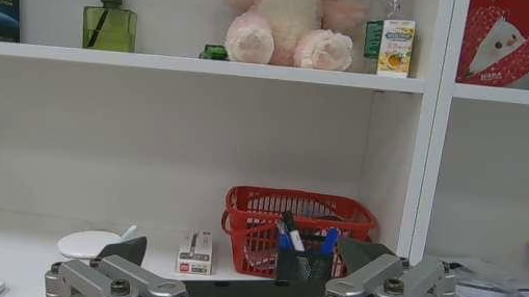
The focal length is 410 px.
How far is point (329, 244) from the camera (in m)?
0.51
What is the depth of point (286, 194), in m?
0.79
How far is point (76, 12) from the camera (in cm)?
77.6
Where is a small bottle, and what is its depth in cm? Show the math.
Position in the image: (110, 25)
Endpoints: (83, 20), (135, 22)
Apparent size = √((135 - 83)² + (22 - 20)²) = 52 px
Physical size ≈ 9.4 cm
Distance = focal length × physical size / apparent size = 410 × 9.4 / 52 = 74.1 cm
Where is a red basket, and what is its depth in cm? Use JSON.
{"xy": [327, 212], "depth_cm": 78.7}
